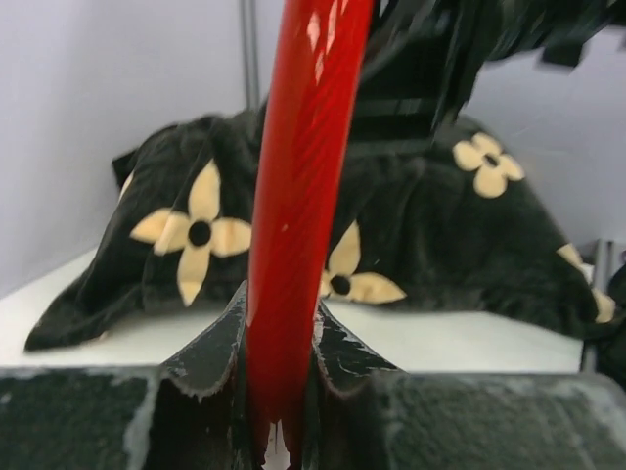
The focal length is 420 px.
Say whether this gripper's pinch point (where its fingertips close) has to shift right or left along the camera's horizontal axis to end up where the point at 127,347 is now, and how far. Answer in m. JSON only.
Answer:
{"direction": "left", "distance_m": 0.032}

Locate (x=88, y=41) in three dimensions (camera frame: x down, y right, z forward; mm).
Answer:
(-298, -346, 625)

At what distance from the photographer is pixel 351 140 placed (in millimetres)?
224

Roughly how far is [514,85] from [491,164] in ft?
0.742

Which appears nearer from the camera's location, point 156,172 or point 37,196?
point 156,172

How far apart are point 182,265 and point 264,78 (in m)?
0.579

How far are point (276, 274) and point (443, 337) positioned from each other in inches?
1.69

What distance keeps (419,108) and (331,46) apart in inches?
6.53

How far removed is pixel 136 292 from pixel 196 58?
0.518 m

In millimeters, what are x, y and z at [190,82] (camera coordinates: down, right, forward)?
(-301, -244, 820)

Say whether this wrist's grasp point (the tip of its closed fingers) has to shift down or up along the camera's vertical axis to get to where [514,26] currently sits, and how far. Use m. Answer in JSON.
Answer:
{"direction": "up", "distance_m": 0.125}

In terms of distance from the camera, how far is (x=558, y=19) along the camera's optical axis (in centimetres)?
23.5

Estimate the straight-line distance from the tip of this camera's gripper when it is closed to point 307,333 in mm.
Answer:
66

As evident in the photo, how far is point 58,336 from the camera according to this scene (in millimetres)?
508

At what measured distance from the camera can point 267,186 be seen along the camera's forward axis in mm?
78

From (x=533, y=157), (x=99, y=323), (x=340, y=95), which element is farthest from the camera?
(x=533, y=157)

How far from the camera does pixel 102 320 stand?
51.7 centimetres

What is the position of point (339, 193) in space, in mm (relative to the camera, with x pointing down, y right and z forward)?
(-53, 33, 540)

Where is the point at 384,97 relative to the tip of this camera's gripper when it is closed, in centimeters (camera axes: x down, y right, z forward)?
(-8.9, 4.8, 6.8)

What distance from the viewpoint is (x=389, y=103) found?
0.220 meters

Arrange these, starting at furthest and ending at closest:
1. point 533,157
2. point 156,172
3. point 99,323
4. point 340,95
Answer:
point 533,157, point 156,172, point 99,323, point 340,95

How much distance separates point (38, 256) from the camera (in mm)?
648

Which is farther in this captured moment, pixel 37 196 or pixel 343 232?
pixel 37 196

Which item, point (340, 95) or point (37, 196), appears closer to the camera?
point (340, 95)

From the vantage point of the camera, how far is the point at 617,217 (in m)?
0.715

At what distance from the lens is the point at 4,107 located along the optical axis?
0.550 meters

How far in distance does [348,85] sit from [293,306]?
41 millimetres
